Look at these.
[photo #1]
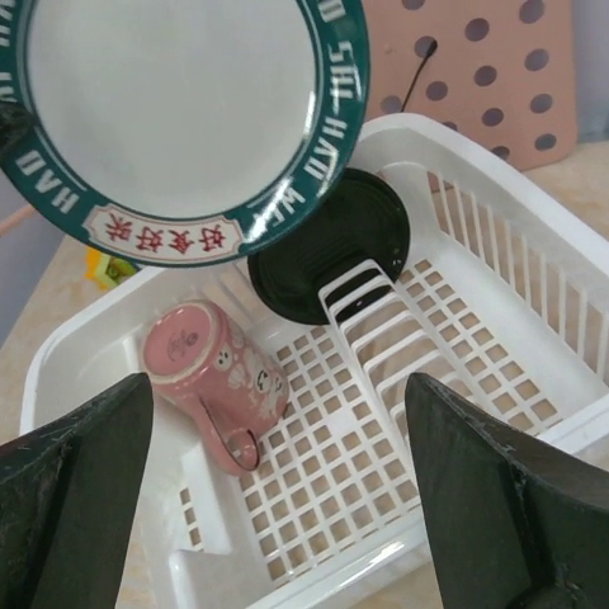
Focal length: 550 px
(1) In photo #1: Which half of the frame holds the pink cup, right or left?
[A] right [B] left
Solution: B
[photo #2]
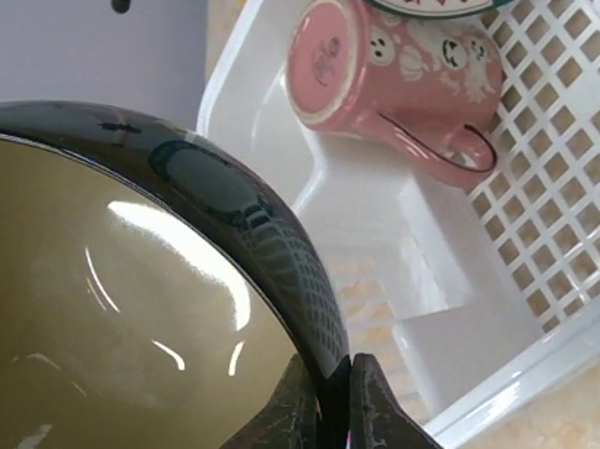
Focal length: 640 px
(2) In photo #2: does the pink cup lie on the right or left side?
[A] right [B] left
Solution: A
